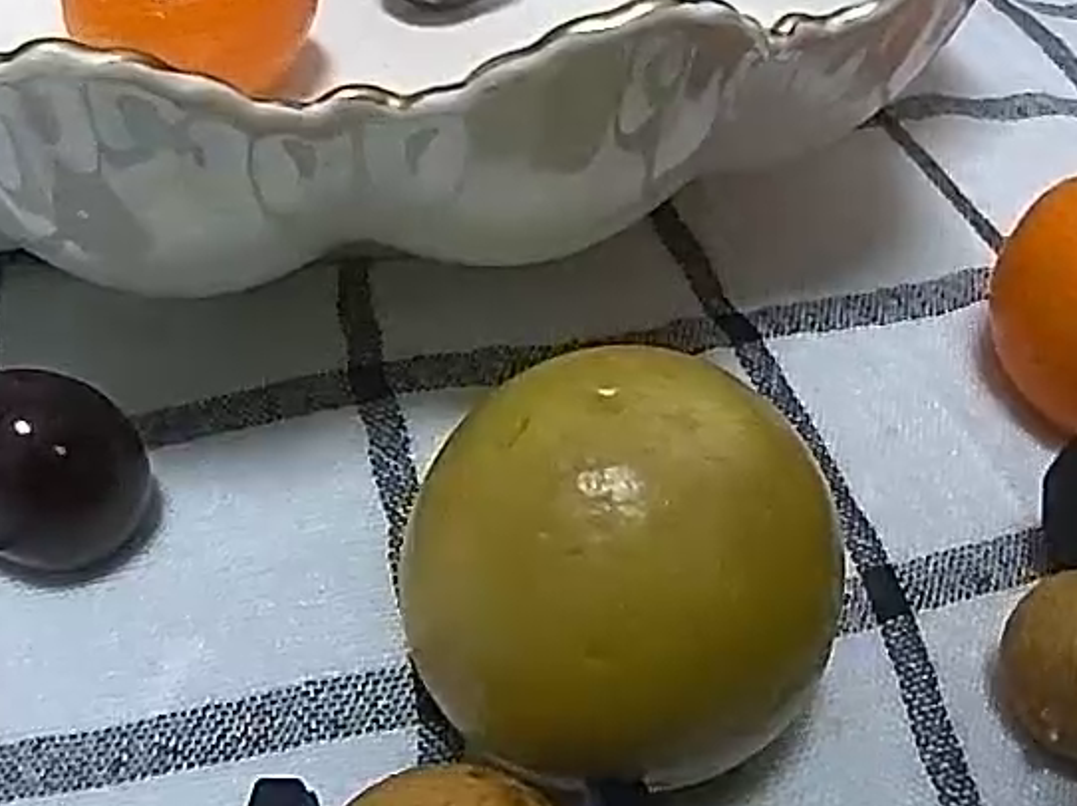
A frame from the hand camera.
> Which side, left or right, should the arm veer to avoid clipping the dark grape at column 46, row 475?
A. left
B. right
B
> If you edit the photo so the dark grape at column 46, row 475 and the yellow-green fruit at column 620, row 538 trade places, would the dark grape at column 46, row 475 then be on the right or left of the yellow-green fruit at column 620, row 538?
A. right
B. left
A
